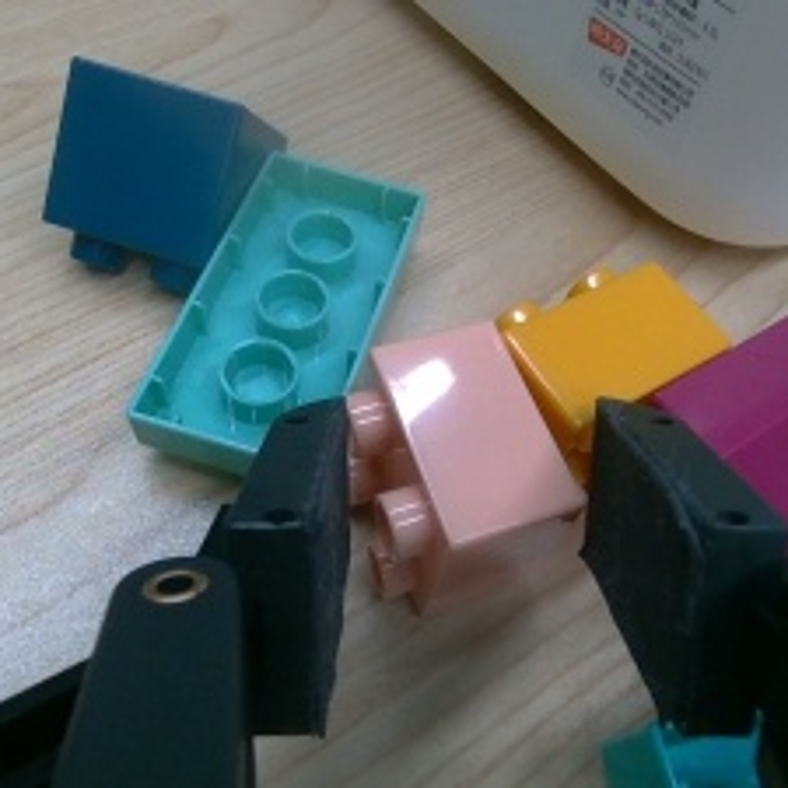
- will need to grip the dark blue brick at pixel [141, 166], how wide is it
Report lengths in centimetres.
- 3.3 cm
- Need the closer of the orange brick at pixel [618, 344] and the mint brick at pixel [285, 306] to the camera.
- the orange brick
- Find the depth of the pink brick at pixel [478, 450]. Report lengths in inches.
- 3.5 in
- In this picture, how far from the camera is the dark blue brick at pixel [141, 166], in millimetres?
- 131 mm
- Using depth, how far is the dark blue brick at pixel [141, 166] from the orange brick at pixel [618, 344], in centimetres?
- 8.6 cm
